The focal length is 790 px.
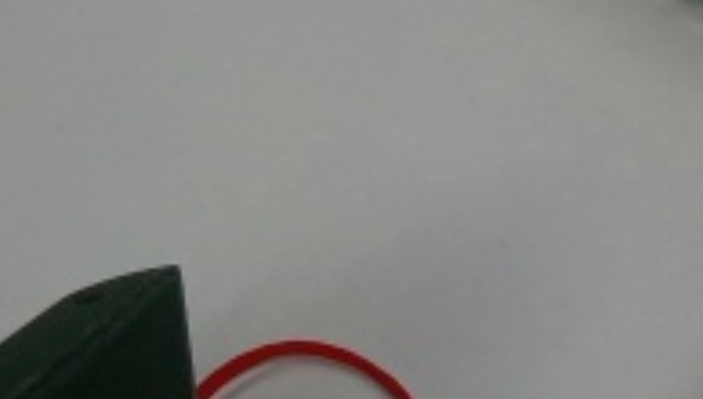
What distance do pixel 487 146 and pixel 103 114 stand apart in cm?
8.8

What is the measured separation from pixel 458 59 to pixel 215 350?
0.323 feet

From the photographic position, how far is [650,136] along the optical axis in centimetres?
18.6

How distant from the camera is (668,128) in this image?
0.188m

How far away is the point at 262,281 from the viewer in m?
0.162

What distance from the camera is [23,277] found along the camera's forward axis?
0.164 meters

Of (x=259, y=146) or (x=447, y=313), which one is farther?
(x=259, y=146)

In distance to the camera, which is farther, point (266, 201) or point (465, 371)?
point (266, 201)

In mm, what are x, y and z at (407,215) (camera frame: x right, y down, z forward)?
(13, 4, 172)

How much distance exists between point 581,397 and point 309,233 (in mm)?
65

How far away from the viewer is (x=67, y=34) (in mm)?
212

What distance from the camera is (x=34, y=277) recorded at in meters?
0.164

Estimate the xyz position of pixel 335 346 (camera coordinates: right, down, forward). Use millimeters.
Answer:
(-3, 28, 150)

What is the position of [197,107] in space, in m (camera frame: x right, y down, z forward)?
(-0.034, -0.021, 0.194)

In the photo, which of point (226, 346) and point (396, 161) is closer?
point (226, 346)

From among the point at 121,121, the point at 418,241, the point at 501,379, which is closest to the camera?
the point at 501,379

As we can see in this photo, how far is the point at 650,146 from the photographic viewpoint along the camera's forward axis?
0.605 ft

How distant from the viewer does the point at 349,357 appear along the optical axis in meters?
0.149

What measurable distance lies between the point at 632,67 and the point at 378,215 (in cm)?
8.5

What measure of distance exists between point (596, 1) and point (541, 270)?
9.9cm

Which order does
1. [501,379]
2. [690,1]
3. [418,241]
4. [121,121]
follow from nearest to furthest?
1. [501,379]
2. [418,241]
3. [121,121]
4. [690,1]

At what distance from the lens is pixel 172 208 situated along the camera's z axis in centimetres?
17.4

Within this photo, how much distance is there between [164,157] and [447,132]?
6.3 cm
